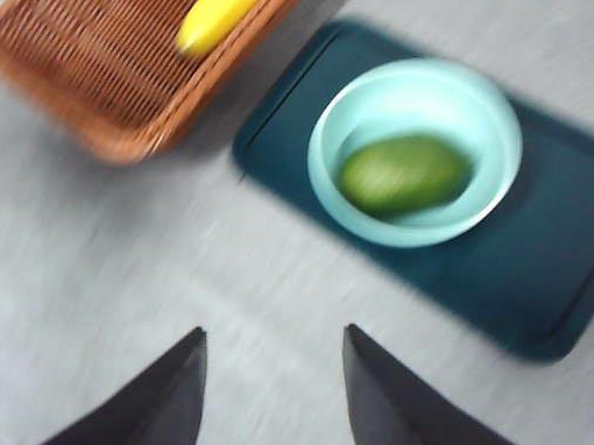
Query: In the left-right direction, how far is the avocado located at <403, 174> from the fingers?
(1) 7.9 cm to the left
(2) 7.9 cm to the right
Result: 2
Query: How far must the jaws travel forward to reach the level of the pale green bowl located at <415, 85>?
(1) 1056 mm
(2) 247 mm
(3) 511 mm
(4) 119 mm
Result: 2
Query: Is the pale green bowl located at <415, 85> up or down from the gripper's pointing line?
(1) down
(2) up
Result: 2
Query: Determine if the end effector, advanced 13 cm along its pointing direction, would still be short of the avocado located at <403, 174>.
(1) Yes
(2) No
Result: 1
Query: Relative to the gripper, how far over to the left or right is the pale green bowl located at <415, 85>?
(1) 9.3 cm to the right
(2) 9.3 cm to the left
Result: 1
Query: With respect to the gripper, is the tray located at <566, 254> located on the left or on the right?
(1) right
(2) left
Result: 1
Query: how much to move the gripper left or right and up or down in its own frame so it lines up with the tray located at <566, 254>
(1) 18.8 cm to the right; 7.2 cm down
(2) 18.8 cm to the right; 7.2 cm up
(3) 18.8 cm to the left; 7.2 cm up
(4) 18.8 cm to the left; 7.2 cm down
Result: 1
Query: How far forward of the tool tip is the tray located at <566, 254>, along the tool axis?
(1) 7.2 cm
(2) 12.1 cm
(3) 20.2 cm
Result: 3
